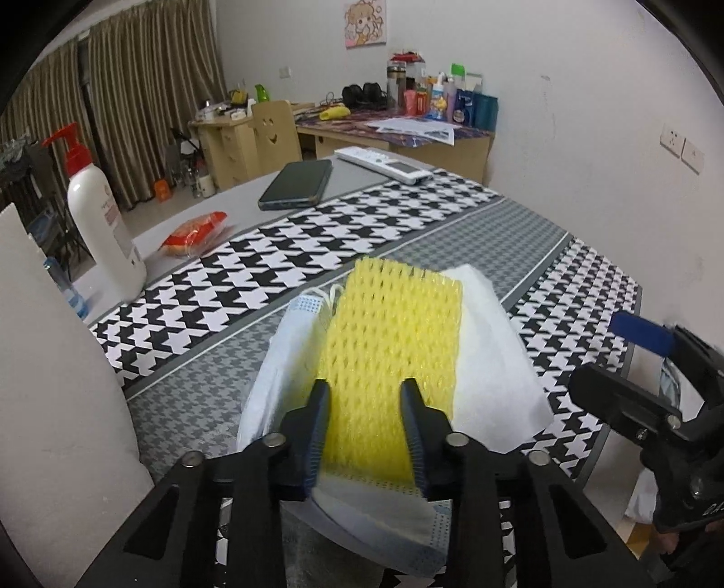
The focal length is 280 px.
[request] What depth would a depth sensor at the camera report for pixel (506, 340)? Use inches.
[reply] Approx. 5.7in
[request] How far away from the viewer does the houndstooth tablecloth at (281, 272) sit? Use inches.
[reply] Approx. 9.1in
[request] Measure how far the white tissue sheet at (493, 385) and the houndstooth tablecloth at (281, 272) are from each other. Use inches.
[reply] Approx. 7.4in
